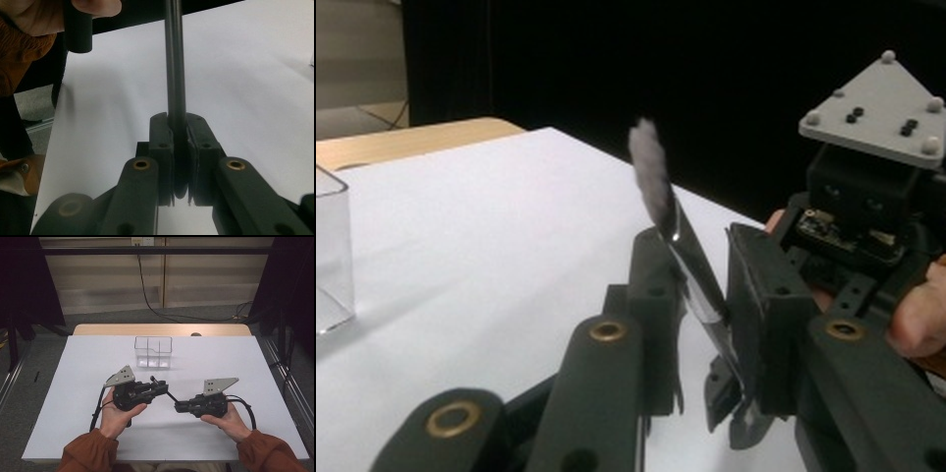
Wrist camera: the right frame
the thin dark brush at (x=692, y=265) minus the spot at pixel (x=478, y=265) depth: -24.6 cm
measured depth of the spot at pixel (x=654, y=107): 108.3 cm
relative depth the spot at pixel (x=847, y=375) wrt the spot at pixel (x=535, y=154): -47.2 cm
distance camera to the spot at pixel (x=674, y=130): 106.7 cm
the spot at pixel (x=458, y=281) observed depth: 31.3 cm
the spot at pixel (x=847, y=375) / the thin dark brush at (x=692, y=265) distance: 3.5 cm
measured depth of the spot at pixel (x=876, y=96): 18.7 cm
